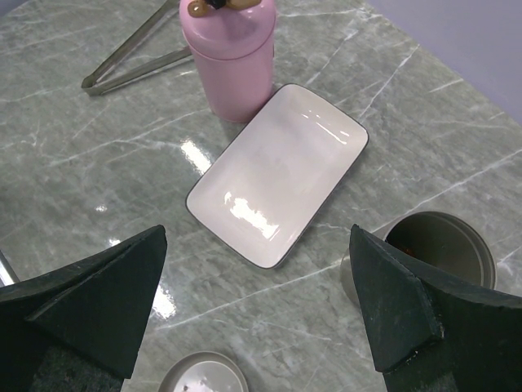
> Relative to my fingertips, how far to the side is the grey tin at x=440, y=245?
19.4 cm right
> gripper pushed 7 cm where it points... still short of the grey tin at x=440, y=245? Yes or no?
yes
